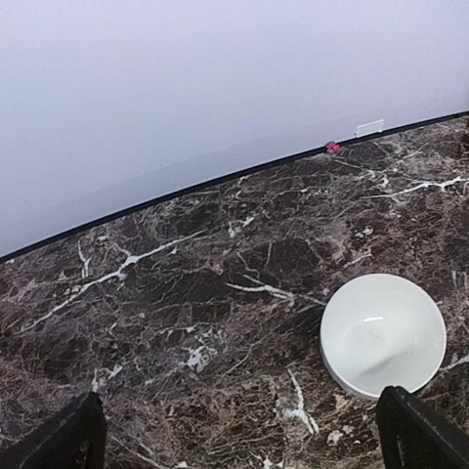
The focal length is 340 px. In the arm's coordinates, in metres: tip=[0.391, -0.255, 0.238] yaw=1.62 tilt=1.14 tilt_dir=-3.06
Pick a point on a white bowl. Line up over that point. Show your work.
White bowl: pixel (383, 326)
Where the gripper would land: (261, 456)
Gap right in the picture ≈ 0.117 m
Gap up in the picture ≈ 0.098 m
Picture right, in the arm's axes = (cos(yaw), sin(yaw)) = (cos(1.62), sin(1.62)) = (-0.049, 0.999)
Picture up, in the arm's axes = (-sin(yaw), cos(yaw)) = (-0.999, -0.049)
Move = gap right × picture right + gap up × picture up = 0.117 × (-0.049, 0.999) + 0.098 × (-0.999, -0.049) = (-0.104, 0.112) m
Goal = tip + move = (0.391, -0.255) + (-0.104, 0.112) = (0.287, -0.143) m
Distance to move = √((-0.104)² + 0.112²) = 0.153 m
Already lined up (within 0.02 m)? 0.153 ≥ 0.02, so no
